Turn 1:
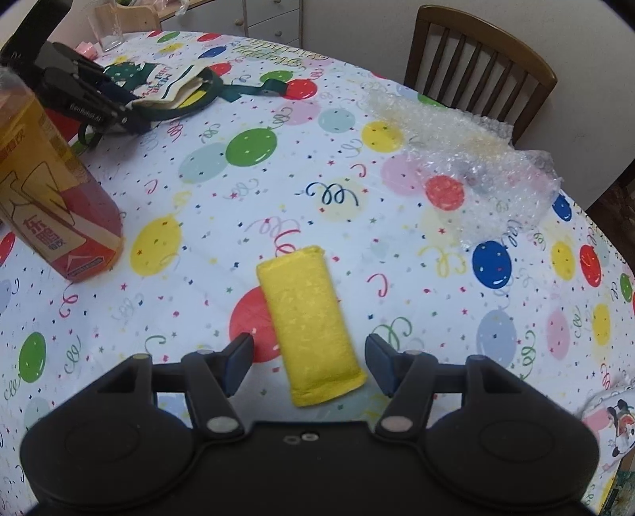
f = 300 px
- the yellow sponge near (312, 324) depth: 16cm
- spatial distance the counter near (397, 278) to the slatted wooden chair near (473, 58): 87cm
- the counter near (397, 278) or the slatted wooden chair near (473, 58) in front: the counter
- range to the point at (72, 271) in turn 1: 16cm
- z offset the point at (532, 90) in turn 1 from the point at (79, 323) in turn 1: 37cm
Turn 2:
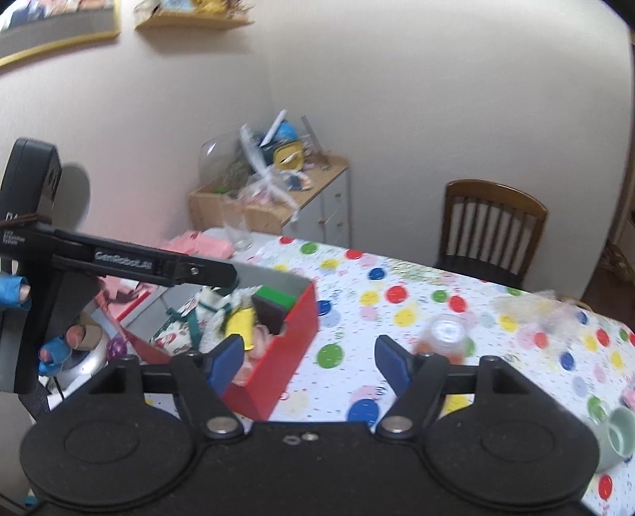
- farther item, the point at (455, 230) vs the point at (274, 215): the point at (455, 230)
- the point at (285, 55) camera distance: 100cm
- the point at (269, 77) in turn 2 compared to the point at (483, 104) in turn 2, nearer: the point at (483, 104) in turn 2
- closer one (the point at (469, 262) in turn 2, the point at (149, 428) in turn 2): the point at (149, 428) in turn 2
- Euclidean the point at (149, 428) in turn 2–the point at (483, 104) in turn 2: 120cm
